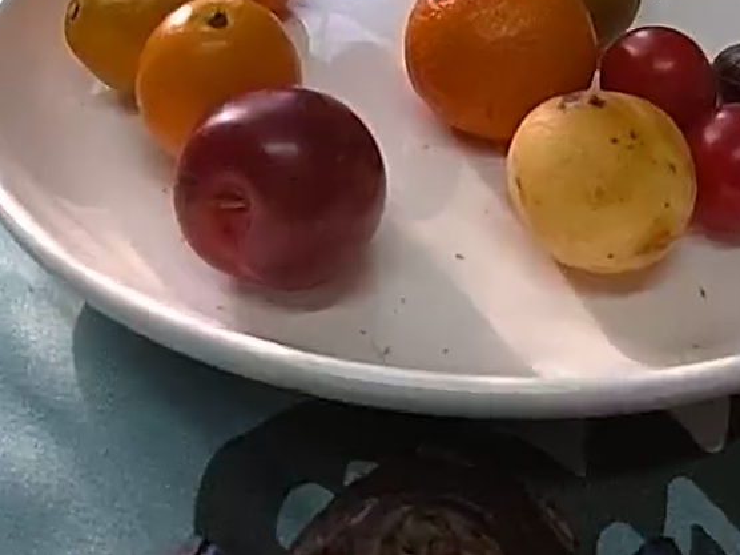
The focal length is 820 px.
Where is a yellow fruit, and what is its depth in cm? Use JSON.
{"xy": [599, 171], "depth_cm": 14.6}
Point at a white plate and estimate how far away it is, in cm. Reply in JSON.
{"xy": [459, 316], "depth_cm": 16.0}
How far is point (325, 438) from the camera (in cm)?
15.0
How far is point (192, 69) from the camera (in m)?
0.158
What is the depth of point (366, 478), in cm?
12.4
